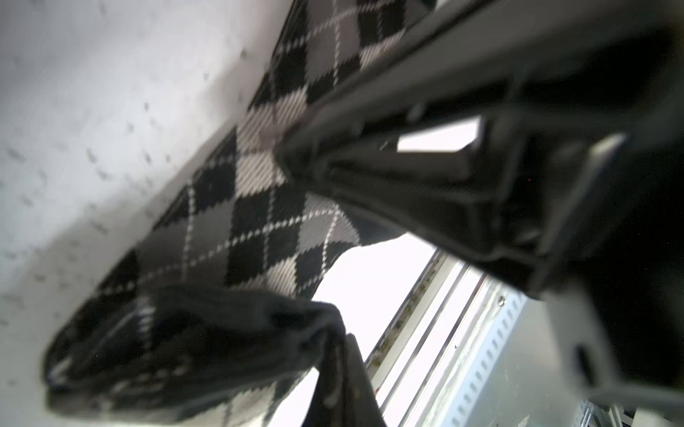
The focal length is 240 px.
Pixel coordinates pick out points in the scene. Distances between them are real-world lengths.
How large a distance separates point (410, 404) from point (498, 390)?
0.136 metres

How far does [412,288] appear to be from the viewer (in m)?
0.176

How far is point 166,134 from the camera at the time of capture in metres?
0.093

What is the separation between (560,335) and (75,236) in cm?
14.9

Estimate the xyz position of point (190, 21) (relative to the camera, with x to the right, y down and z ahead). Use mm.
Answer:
(-58, -67, 93)

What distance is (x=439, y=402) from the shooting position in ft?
0.668

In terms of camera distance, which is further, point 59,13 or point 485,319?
point 485,319

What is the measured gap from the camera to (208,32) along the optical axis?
0.314ft

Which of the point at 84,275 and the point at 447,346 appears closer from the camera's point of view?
the point at 84,275

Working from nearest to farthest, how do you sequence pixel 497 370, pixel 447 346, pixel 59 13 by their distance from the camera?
pixel 59 13 → pixel 447 346 → pixel 497 370

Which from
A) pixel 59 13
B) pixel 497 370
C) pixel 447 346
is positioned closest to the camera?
pixel 59 13

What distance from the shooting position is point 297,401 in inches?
5.41

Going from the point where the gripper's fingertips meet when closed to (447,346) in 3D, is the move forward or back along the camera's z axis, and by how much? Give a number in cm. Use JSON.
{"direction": "forward", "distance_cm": 10.9}

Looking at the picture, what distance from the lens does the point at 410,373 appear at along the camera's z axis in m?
0.184

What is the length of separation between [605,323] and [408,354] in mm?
161

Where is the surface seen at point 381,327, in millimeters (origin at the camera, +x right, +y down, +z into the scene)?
(29, 78, 167)

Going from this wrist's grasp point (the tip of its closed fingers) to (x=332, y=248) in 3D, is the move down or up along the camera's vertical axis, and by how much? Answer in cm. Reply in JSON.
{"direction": "up", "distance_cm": 3.0}

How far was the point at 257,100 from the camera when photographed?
10.6cm

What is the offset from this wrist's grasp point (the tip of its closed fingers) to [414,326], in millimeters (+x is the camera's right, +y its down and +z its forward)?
(57, 33, 88)

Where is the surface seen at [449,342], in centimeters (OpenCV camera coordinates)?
(9.2, 10.6, 20.4)

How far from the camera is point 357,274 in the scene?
148mm

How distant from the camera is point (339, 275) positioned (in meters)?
0.142

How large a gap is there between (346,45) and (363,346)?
0.544ft

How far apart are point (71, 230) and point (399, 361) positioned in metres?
0.194

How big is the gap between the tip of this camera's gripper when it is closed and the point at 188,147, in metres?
0.095

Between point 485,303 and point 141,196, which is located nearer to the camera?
point 141,196

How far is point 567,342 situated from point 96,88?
0.502 ft
